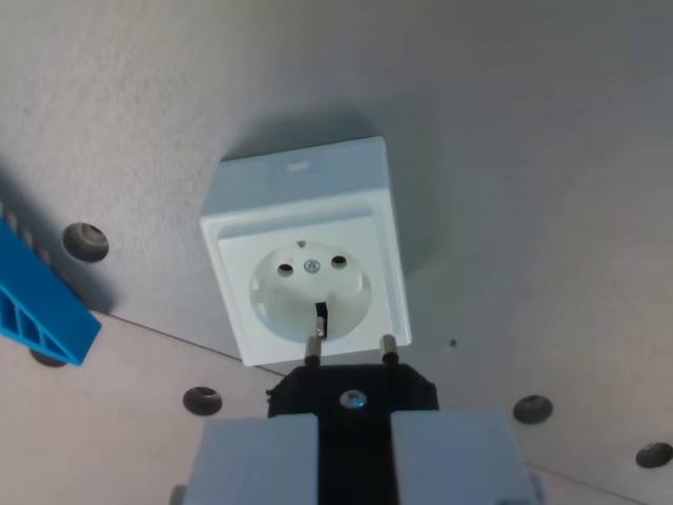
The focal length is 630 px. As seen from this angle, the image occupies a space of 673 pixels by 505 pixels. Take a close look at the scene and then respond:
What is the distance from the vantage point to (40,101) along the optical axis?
0.229 meters

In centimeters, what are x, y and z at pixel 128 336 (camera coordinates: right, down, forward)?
(-9.4, 3.4, 28.0)

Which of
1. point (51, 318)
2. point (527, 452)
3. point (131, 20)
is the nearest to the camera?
point (131, 20)

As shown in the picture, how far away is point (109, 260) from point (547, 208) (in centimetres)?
17.5

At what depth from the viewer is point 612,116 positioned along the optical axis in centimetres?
22.8

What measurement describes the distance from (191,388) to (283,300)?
0.097 meters

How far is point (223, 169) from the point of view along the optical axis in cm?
22.9

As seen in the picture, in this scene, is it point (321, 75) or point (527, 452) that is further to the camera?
point (527, 452)

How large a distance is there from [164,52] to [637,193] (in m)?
0.179

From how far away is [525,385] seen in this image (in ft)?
0.955

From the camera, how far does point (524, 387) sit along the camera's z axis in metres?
0.291

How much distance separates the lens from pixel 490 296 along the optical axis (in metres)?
0.267

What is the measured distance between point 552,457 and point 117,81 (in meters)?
0.256

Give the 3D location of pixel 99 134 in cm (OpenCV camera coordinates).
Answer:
(-8.9, -4.6, 23.4)

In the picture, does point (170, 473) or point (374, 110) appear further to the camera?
point (170, 473)

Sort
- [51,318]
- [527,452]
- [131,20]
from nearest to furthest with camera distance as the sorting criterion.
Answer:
[131,20] < [51,318] < [527,452]

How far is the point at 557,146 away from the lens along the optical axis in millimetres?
234

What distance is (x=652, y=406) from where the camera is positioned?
297 mm

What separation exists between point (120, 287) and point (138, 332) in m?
0.024

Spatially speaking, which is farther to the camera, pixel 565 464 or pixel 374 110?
pixel 565 464

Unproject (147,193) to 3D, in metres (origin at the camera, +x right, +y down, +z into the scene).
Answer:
(-0.075, -0.025, 0.245)

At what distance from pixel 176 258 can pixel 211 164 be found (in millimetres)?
45

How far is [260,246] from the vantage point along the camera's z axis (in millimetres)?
200
